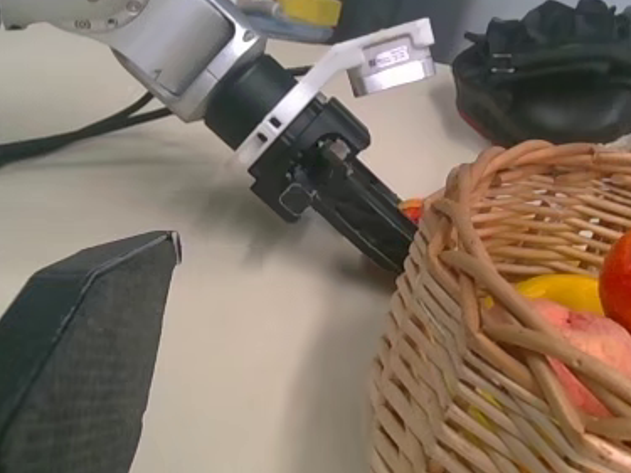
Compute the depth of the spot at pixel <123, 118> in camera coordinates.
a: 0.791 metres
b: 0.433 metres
b
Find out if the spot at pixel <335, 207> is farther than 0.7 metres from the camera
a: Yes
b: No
b
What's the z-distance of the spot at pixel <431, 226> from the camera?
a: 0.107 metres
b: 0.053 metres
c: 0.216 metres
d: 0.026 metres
c
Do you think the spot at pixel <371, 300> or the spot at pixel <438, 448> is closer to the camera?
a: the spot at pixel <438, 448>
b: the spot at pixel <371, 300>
a
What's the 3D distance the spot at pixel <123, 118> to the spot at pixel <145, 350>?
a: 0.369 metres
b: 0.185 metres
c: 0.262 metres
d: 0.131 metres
a
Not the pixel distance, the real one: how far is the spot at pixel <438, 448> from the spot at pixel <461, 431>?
0.009 metres.
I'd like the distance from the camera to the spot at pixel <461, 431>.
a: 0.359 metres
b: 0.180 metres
b
